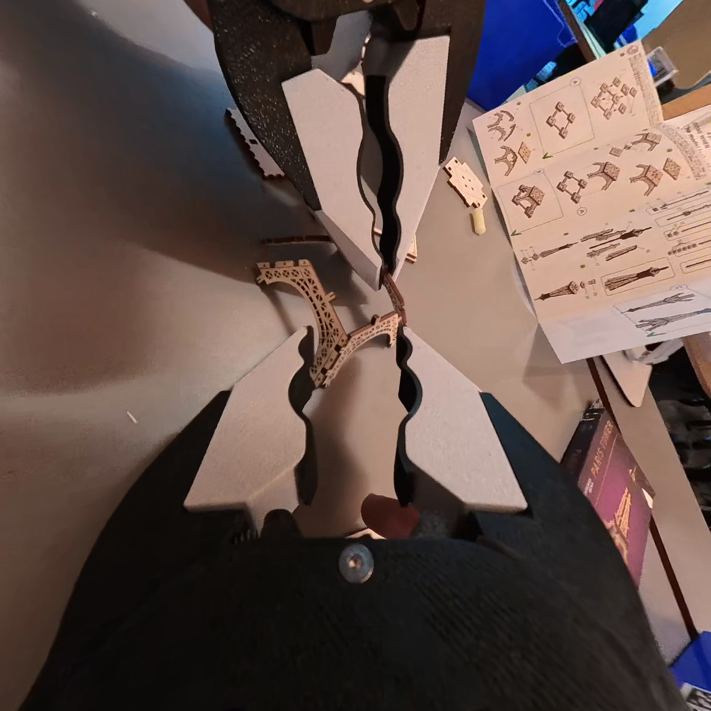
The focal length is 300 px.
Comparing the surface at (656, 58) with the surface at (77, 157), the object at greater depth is the surface at (656, 58).
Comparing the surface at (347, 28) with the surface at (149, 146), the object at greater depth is the surface at (149, 146).
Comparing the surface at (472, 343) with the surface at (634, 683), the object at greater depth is the surface at (472, 343).
